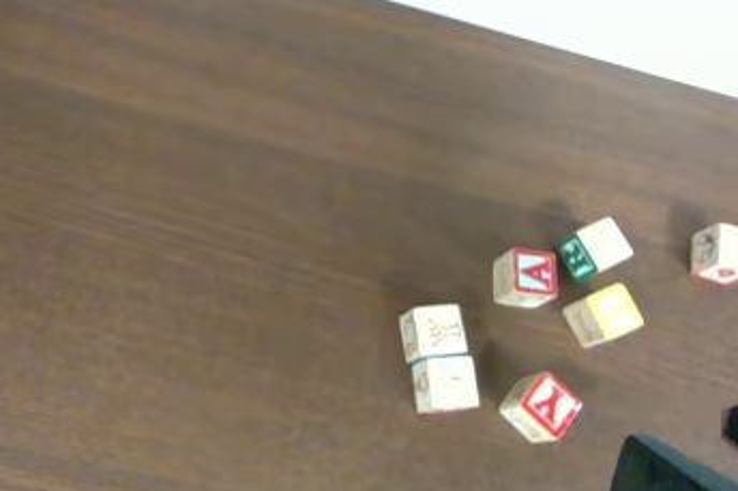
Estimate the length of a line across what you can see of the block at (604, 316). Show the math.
True size ≈ 4.2 cm
Edges: (575, 331), (634, 301)
Size in the image = √((634 - 575)² + (331 - 301)²) = 66 px
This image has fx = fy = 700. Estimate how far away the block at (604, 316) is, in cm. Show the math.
Distance = focal length × true size / size in the image = 700 × 4.2 / 66 = 44.5 cm
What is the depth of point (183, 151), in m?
0.480
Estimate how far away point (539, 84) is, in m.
0.542
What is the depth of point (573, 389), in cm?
45.9
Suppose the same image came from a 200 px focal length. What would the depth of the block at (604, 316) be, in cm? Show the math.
Distance = focal length × true size / size in the image = 200 × 4.2 / 66 = 12.7 cm
